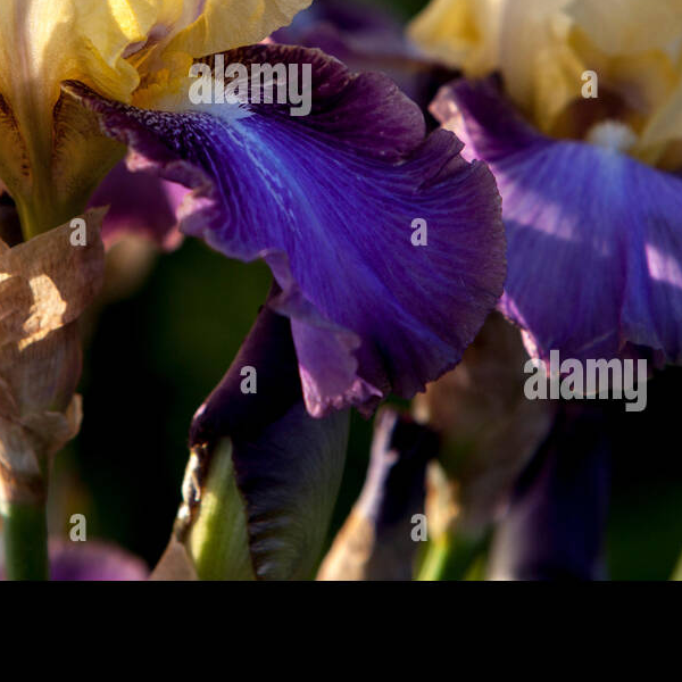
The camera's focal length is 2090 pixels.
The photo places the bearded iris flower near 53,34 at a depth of 314 mm.
